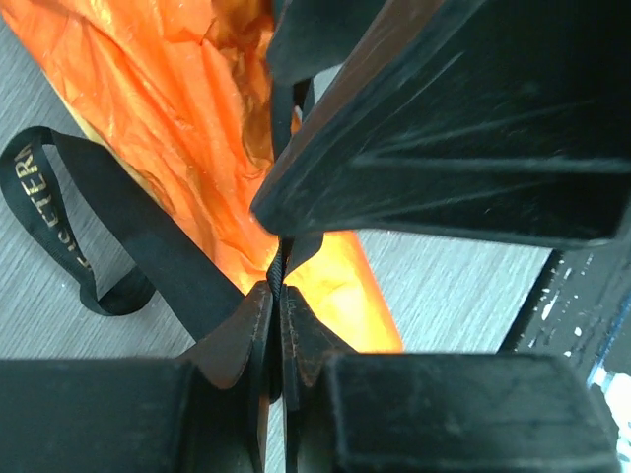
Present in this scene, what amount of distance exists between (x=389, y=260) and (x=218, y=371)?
0.686ft

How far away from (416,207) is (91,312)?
0.198 m

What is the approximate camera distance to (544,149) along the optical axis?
7.8 centimetres

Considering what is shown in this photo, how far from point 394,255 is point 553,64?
20.5cm

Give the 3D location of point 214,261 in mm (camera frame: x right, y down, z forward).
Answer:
(-48, 12, 197)

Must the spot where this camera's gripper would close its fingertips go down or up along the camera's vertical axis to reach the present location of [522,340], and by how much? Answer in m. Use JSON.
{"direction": "down", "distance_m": 0.051}

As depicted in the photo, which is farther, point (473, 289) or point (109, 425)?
point (473, 289)

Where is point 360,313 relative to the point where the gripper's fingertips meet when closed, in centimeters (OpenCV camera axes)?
(3.8, 2.2, 7.9)

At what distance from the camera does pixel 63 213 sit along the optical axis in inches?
7.77

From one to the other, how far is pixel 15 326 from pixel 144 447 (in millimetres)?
238

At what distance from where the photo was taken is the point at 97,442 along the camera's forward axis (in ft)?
0.096

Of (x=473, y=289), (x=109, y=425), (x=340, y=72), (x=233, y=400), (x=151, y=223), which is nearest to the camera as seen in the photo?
(x=109, y=425)

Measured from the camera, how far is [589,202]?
0.090m

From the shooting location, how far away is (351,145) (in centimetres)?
8.5

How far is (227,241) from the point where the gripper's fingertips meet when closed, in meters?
0.056

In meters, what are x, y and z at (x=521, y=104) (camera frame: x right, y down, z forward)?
(0.036, -0.023, 0.077)

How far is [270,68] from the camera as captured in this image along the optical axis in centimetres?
14.7

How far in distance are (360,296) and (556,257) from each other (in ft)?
0.527

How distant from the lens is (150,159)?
18.8cm

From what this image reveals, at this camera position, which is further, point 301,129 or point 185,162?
point 185,162

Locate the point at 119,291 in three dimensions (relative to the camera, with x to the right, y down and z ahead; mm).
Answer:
(-106, 30, 223)

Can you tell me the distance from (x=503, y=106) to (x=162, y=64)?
159 millimetres

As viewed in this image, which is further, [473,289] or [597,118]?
[473,289]

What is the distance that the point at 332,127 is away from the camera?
0.269 ft

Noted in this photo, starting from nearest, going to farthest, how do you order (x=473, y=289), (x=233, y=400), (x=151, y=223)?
(x=233, y=400) < (x=151, y=223) < (x=473, y=289)

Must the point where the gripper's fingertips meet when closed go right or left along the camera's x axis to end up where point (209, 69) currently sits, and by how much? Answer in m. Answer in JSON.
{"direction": "left", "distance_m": 0.033}

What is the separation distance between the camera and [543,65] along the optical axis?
0.232 feet
